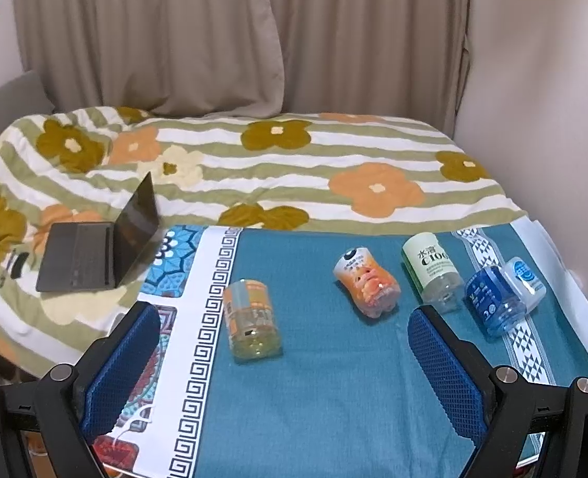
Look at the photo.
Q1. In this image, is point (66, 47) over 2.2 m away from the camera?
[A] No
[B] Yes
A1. [A]

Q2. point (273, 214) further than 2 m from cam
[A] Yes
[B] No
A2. [B]

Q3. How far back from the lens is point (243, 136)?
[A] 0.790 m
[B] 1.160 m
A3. [B]

